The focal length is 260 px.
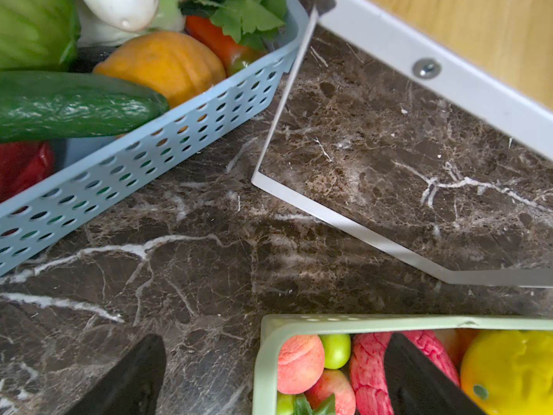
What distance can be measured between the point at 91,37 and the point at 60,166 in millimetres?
89

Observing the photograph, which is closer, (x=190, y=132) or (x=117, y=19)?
(x=117, y=19)

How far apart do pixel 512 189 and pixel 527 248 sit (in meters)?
0.059

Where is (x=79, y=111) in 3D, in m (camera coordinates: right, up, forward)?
(-0.092, 0.042, 0.119)

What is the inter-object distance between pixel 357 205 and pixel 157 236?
0.567 feet

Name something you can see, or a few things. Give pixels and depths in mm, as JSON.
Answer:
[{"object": "blue basket", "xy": [105, 186], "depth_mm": 159}, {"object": "yellow citrus", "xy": [533, 375], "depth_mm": 146}, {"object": "cucumber", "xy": [24, 105], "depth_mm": 112}]

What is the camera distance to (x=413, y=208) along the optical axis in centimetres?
25.4

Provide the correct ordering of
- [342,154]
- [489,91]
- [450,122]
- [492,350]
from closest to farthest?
[489,91]
[492,350]
[342,154]
[450,122]

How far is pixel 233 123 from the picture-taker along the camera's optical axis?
0.213m

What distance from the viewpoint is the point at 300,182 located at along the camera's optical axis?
234mm

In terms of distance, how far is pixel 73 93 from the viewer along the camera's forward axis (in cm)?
11.7

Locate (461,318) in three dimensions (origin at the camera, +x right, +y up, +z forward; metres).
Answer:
(0.105, -0.059, 0.150)

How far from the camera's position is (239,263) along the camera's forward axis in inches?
8.27

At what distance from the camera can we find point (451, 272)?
9.64 inches

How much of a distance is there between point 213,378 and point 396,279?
169 millimetres

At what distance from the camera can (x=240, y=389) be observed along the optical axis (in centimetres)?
19.4

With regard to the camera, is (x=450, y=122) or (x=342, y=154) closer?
(x=342, y=154)

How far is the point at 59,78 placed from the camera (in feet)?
0.383
